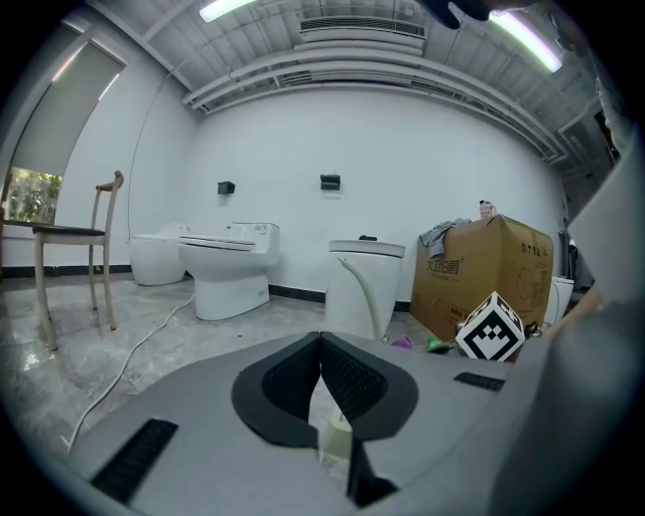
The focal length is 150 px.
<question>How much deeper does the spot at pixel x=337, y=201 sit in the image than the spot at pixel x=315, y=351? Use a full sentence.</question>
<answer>The camera's distance to the spot at pixel x=337, y=201 is greater than its distance to the spot at pixel x=315, y=351 by 1.2 m.</answer>
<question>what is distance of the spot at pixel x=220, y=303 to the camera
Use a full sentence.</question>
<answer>The spot at pixel x=220, y=303 sits 0.7 m from the camera.</answer>
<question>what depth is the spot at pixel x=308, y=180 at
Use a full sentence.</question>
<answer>The spot at pixel x=308, y=180 is at a depth of 1.3 m.</answer>
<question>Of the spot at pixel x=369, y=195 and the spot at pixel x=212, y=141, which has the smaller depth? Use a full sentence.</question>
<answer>Of the spot at pixel x=369, y=195 and the spot at pixel x=212, y=141, the lower depth value goes to the spot at pixel x=369, y=195.</answer>
